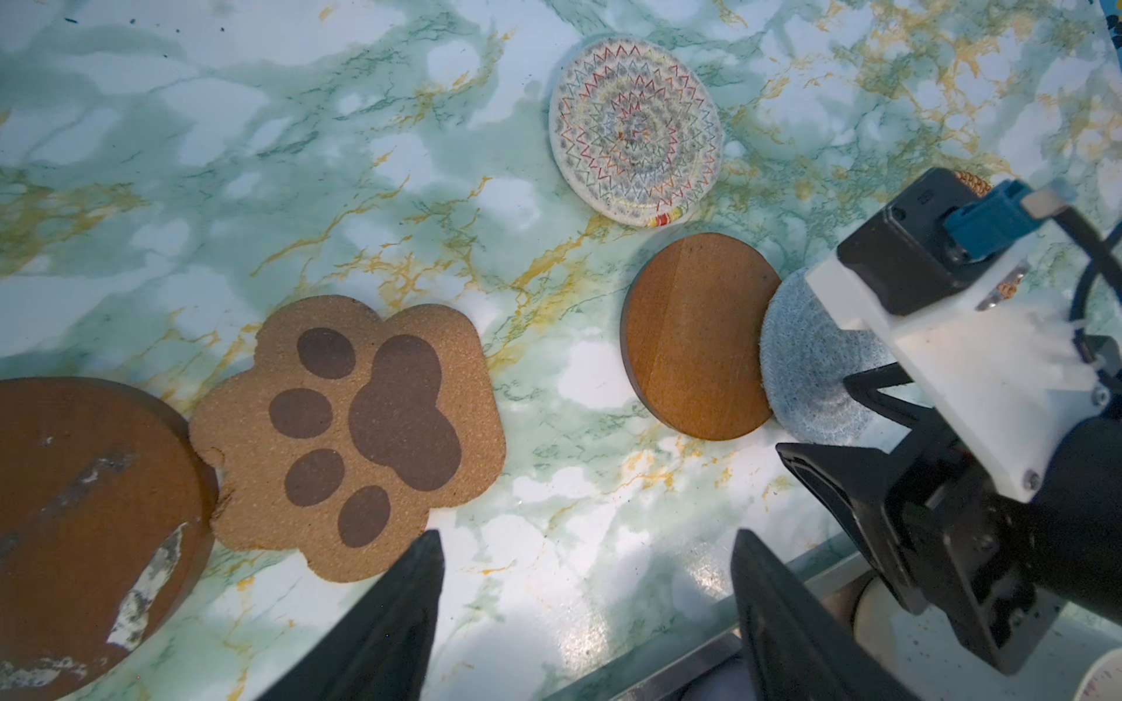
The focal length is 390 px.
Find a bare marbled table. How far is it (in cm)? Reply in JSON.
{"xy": [182, 182], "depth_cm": 17.4}
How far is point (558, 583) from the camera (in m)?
0.20
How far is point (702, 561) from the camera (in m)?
0.22
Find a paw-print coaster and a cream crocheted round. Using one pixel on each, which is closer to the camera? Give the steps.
Paw-print coaster: at (352, 436), depth ≈ 17.9 cm
Cream crocheted round: at (635, 129), depth ≈ 22.8 cm
Comparison: 17.9 < 22.8
Closer to the camera: paw-print coaster
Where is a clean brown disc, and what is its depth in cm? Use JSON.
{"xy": [691, 340], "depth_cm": 21.9}
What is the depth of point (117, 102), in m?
0.17
